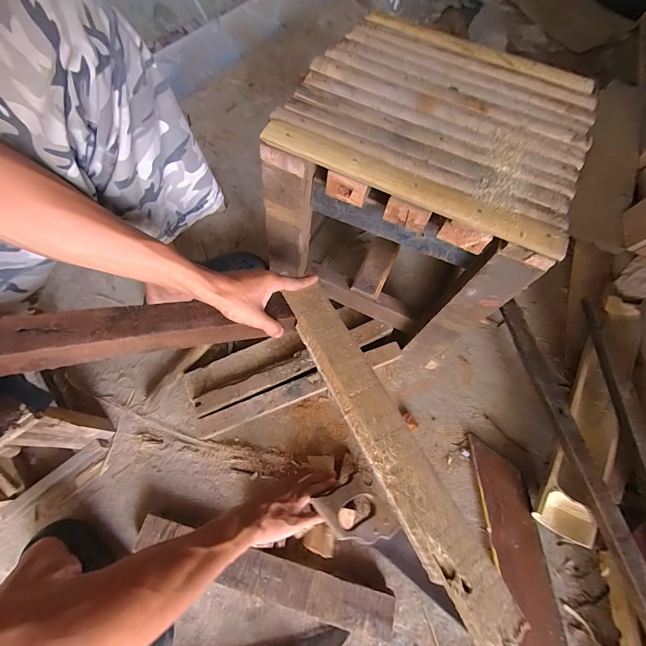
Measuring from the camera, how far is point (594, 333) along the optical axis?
2.270 feet

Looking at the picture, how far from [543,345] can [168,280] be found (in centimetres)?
82.9

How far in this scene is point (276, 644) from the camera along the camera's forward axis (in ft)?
1.612

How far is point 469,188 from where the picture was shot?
381 millimetres

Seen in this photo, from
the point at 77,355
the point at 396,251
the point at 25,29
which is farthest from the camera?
the point at 396,251

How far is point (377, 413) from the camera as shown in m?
0.390

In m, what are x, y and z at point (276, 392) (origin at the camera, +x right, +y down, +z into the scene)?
(-0.091, 0.134, 0.595)

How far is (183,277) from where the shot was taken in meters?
0.365

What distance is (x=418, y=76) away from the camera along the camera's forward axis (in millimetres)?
469

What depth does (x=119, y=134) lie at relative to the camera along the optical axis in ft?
1.102

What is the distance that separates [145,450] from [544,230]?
719 millimetres

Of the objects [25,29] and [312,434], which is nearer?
[25,29]

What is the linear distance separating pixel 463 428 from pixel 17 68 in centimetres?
80.7

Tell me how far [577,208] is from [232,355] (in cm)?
103.7

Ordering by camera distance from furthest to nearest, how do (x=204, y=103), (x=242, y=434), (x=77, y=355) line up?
(x=204, y=103), (x=242, y=434), (x=77, y=355)

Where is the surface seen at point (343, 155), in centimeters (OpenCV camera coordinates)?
(2.3, -19.7, 37.5)

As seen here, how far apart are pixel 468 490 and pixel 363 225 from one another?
21.36 inches

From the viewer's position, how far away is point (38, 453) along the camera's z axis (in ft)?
1.871

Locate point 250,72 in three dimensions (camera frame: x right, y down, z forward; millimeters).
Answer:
(-244, -832, 1051)

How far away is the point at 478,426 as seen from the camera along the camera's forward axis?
2.186ft

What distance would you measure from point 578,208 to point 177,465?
121.8 cm

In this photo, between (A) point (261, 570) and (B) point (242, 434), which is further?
(B) point (242, 434)

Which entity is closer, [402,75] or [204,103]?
[402,75]
